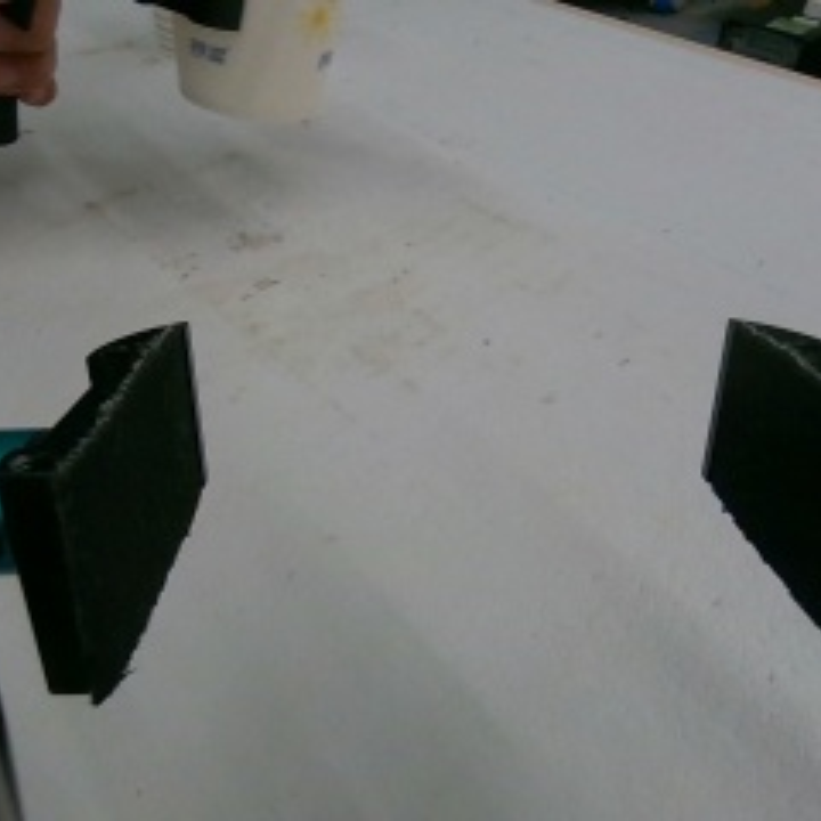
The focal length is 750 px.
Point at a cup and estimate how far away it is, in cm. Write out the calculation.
Location: (261, 53)
Opposite edges: (176, 61), (330, 61)
Size in the image = 330 - 176 = 154 px
Real size ≈ 5.5 cm
Depth = focal length · real size / size in the image = 750 · 5.5 / 154 = 26.8 cm
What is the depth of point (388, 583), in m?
0.179
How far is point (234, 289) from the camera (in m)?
0.266
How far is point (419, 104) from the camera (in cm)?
38.7
